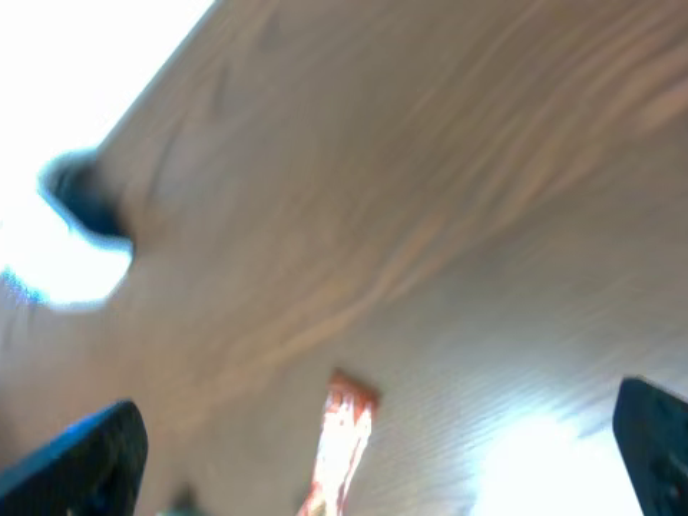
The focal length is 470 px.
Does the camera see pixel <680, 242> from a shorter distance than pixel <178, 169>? yes
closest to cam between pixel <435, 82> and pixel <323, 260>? pixel <435, 82>
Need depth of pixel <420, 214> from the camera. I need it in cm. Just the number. 39.0
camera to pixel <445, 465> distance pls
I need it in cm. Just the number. 39.6
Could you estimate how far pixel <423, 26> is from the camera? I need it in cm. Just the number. 37.7
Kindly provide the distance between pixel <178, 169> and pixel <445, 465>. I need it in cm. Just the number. 40.5
